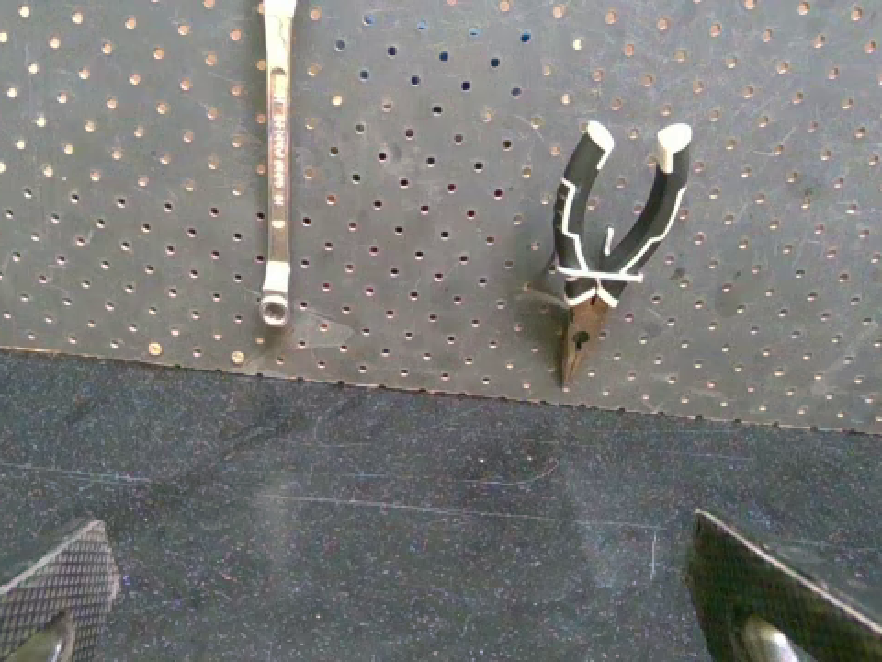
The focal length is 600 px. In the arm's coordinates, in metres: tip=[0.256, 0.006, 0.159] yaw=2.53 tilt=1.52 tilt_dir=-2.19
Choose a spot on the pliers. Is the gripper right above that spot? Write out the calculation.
Pliers: at (601, 276)
Spot straight below the gripper: below the picture
Error right in the picture ≈ 0.101 m
Error up in the picture ≈ 0.221 m
Picture right, in the arm's axes = (cos(yaw), sin(yaw)) = (cos(2.53), sin(2.53)) = (-0.819, 0.574)
Picture up, in the arm's axes = (-sin(yaw), cos(yaw)) = (-0.574, -0.819)
Move = error right × picture right + error up × picture up = 0.101 × (-0.819, 0.574) + 0.221 × (-0.574, -0.819) = (-0.210, -0.123) m
Target = tip + move = (0.256, 0.006) + (-0.210, -0.123) = (0.046, -0.117) m
Distance to move = √((-0.210)² + (-0.123)²) = 0.243 m
Lined up (within 0.02 m)? 0.243 ≥ 0.02, so no
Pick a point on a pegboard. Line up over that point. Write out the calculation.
Pegboard: at (41, 186)
Spot straight below the gripper: below the picture
Error right in the picture ≈ -0.204 m
Error up in the picture ≈ 0.245 m
Picture right, in the arm's axes = (cos(yaw), sin(yaw)) = (cos(2.53), sin(2.53)) = (-0.819, 0.574)
Picture up, in the arm's axes = (-sin(yaw), cos(yaw)) = (-0.574, -0.819)
Move = error right × picture right + error up × picture up = -0.204 × (-0.819, 0.574) + 0.245 × (-0.574, -0.819) = (0.026, -0.318) m
Target = tip + move = (0.256, 0.006) + (0.026, -0.318) = (0.282, -0.312) m
Distance to move = √(0.026² + (-0.318)²) = 0.319 m
Lined up to begin with (within 0.02 m)? 0.319 ≥ 0.02, so no
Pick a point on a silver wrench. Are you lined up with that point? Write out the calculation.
Silver wrench: at (274, 35)
Spot straight below the gripper: below the picture
Error right in the picture ≈ -0.074 m
Error up in the picture ≈ 0.238 m
Picture right, in the arm's axes = (cos(yaw), sin(yaw)) = (cos(2.53), sin(2.53)) = (-0.819, 0.574)
Picture up, in the arm's axes = (-sin(yaw), cos(yaw)) = (-0.574, -0.819)
Move = error right × picture right + error up × picture up = -0.074 × (-0.819, 0.574) + 0.238 × (-0.574, -0.819) = (-0.076, -0.237) m
Target = tip + move = (0.256, 0.006) + (-0.076, -0.237) = (0.180, -0.231) m
Distance to move = √((-0.076)² + (-0.237)²) = 0.249 m
Lined up (within 0.02 m)? 0.249 ≥ 0.02, so no
